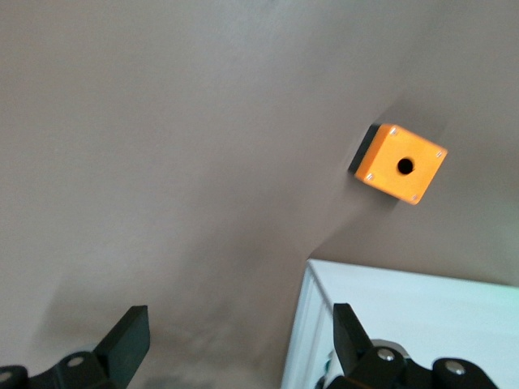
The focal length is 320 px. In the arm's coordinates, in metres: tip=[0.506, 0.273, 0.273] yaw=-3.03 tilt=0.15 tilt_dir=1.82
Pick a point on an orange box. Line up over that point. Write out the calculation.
Orange box: at (395, 161)
Going straight down, the gripper lands at: (246, 187)
Gap right in the picture ≈ 0.176 m
Gap up in the picture ≈ 0.041 m
Picture right, in the arm's axes = (cos(yaw), sin(yaw)) = (cos(-3.03), sin(-3.03)) = (-0.994, -0.111)
Picture up, in the arm's axes = (-sin(yaw), cos(yaw)) = (0.111, -0.994)
Move = gap right × picture right + gap up × picture up = 0.176 × (-0.994, -0.111) + 0.041 × (0.111, -0.994) = (-0.170, -0.060) m
Target = tip + move = (0.506, 0.273) + (-0.170, -0.060) = (0.336, 0.213) m
Length of the move = √((-0.170)² + (-0.060)²) = 0.180 m
Already lined up (within 0.02 m)? 0.180 ≥ 0.02, so no
